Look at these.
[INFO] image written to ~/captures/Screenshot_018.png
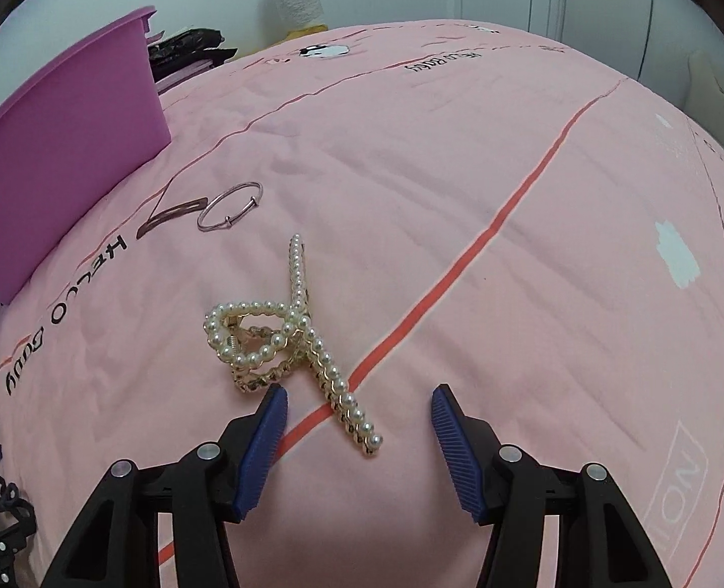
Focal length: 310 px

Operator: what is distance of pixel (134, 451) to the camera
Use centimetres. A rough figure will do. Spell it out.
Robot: eleven centimetres
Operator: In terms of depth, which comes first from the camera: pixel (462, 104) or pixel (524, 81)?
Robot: pixel (462, 104)
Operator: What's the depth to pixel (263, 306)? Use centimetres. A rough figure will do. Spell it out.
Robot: twelve centimetres
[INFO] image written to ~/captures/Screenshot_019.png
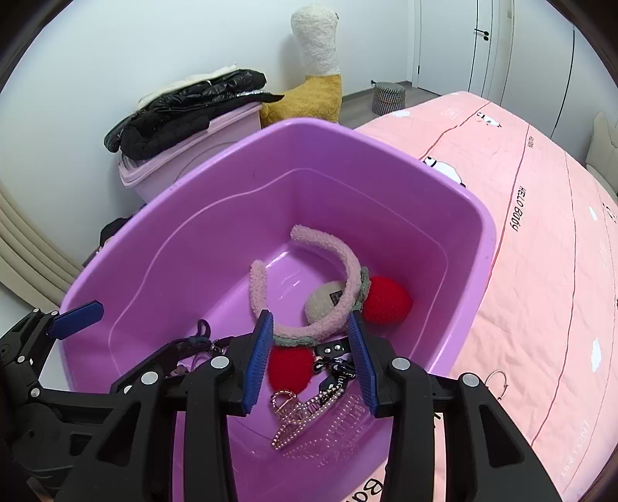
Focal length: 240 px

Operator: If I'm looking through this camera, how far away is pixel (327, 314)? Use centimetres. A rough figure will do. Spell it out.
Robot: twenty-six centimetres
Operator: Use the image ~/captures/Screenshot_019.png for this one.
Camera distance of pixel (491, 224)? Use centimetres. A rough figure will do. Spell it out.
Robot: fifteen centimetres
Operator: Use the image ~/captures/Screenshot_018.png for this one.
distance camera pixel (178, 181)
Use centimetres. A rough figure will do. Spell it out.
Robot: twenty-three centimetres
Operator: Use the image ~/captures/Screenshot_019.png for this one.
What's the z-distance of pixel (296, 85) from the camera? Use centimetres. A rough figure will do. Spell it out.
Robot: one hundred thirty-nine centimetres
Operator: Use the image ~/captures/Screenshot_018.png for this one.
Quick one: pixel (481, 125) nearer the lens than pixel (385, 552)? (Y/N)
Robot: N
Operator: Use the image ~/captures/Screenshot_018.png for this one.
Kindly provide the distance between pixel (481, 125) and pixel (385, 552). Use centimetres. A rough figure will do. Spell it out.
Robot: thirty-one centimetres
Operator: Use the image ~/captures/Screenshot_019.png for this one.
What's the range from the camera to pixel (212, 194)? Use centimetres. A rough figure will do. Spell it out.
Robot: twenty-two centimetres
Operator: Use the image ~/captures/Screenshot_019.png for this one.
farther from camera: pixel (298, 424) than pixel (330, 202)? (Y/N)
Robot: N
